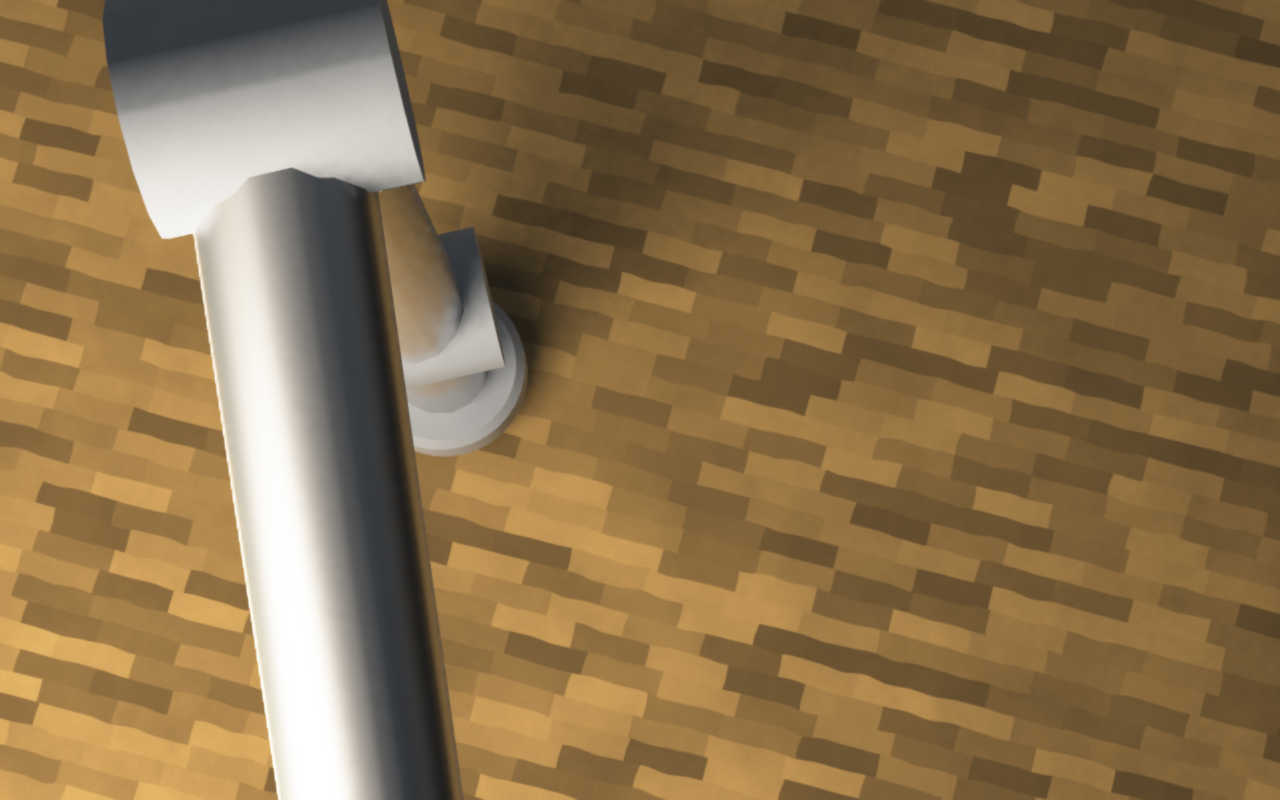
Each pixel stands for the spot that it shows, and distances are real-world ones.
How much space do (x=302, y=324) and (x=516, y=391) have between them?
1.882 ft

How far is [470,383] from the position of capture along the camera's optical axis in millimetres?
1128

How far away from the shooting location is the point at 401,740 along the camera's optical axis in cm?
61.5

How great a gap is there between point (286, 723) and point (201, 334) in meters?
0.615

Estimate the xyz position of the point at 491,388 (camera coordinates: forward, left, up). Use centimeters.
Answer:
(116.9, 7.0, 0.5)

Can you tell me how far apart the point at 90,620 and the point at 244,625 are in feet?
0.242

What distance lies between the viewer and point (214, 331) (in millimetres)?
609

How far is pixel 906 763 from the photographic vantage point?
3.867 feet

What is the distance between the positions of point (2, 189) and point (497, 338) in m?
0.338

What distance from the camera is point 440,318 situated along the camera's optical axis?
3.086 feet

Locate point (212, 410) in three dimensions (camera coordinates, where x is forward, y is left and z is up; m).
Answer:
(1.204, 0.207, -0.005)

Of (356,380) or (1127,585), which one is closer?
(356,380)

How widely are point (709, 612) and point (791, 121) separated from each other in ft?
0.803

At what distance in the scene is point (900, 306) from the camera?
1.210m

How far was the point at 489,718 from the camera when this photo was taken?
118.2 centimetres

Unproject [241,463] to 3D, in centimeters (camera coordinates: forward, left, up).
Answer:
(61.1, 9.8, -1.6)

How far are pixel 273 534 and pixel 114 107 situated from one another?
2.179 ft

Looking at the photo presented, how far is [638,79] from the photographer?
122.6 cm

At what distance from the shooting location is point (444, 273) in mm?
897

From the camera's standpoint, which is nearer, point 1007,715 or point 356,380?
point 356,380
